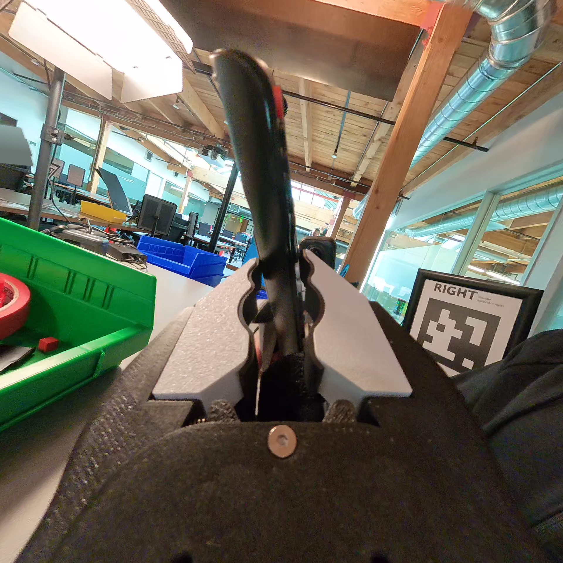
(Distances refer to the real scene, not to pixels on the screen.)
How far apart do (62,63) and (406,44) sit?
234.8 centimetres

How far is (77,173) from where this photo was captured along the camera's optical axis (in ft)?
13.958

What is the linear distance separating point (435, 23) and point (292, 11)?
43.96 inches

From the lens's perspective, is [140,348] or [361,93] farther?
[361,93]

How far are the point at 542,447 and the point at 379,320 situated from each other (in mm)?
247

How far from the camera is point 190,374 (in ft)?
0.224

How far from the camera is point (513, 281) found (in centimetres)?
304.4

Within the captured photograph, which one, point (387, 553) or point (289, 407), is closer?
point (387, 553)

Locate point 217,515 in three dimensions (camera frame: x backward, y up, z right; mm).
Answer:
(-41, -40, -11)

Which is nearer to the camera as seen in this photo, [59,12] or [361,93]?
[59,12]

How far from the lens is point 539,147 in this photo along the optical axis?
210.4 cm

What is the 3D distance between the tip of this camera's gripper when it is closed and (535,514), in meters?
0.257

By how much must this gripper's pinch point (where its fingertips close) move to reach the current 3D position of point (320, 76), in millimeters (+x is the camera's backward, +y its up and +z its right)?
(-1848, 1722, 331)

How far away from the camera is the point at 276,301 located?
14.0cm

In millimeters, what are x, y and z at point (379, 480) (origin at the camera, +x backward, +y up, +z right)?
(-44, -37, 18)

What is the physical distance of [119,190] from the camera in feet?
8.670

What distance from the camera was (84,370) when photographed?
0.597 feet

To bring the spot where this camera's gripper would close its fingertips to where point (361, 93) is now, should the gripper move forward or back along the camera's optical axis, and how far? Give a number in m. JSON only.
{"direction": "forward", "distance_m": 1.774}

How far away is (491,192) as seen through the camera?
8.562 ft

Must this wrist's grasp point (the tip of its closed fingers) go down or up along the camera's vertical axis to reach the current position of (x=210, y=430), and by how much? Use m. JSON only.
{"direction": "down", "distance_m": 0.049}

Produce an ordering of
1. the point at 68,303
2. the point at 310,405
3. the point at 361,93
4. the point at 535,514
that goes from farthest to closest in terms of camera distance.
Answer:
1. the point at 361,93
2. the point at 68,303
3. the point at 535,514
4. the point at 310,405

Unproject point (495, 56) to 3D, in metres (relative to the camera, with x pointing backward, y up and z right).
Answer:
(-1.484, 1.412, 1.348)

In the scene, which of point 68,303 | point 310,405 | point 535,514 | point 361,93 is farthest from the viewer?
point 361,93

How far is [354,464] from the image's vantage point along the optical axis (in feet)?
0.153

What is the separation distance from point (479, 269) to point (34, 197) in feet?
14.558

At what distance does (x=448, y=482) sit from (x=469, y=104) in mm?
2771

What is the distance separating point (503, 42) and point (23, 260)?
2.394 metres
